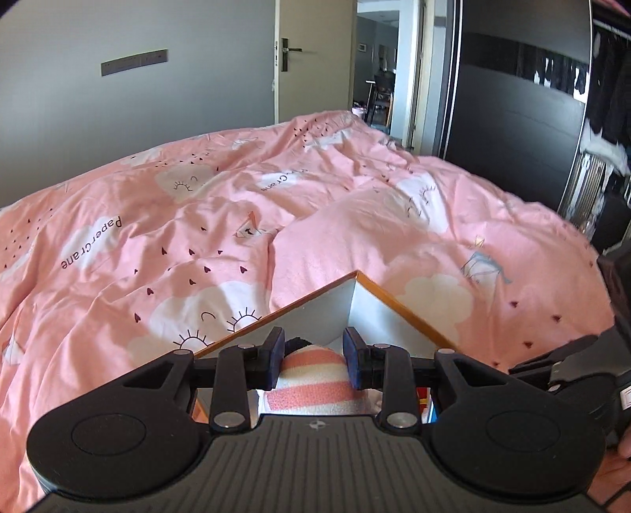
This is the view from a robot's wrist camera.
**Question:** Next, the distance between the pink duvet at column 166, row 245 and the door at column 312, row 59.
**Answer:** 2.03 meters

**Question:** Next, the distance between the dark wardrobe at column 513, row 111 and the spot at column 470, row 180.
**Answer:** 1.28 meters

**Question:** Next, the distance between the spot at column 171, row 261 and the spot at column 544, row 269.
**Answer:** 0.64 meters

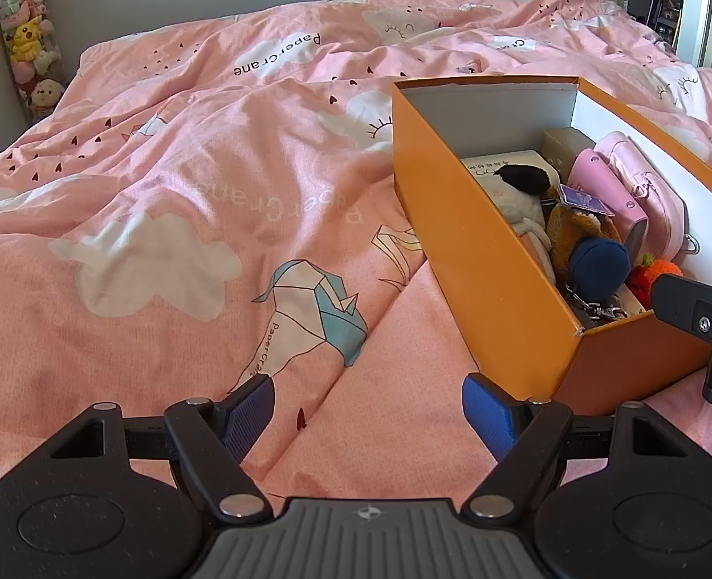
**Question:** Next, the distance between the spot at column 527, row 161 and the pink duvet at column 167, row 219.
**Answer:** 0.35 meters

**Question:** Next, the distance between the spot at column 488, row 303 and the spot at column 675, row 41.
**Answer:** 3.99 meters

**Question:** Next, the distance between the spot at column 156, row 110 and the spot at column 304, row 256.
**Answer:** 0.47 meters

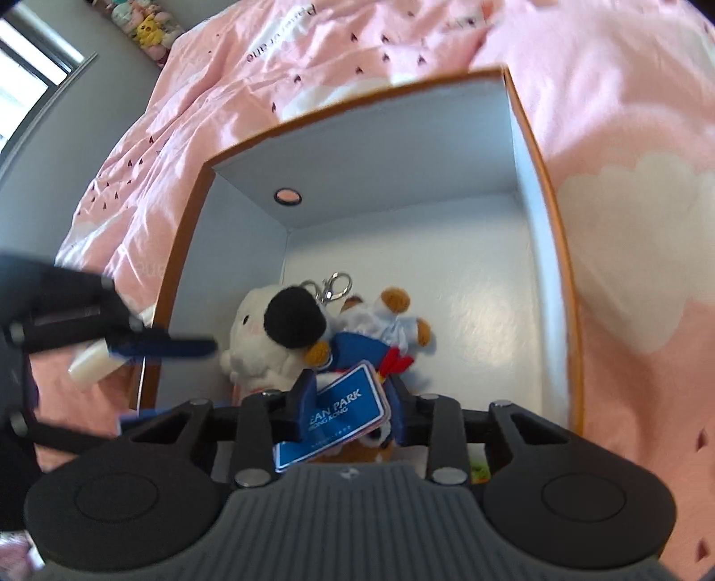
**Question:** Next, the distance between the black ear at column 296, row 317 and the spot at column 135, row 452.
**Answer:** 0.13 meters

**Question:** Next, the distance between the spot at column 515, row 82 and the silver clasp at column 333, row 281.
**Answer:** 0.23 meters

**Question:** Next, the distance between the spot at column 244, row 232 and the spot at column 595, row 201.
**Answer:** 0.26 meters

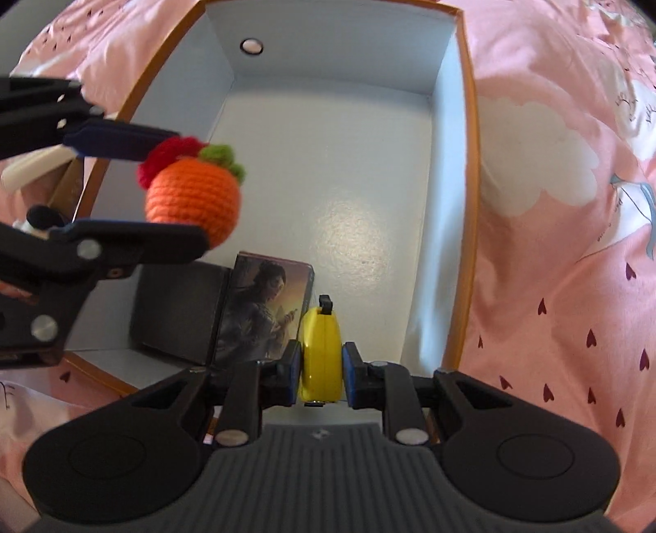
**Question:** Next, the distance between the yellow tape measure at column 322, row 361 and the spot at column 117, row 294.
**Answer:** 0.16 meters

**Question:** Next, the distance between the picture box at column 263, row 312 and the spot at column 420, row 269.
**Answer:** 0.12 meters

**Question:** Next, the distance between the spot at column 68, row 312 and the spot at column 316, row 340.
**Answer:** 0.10 meters

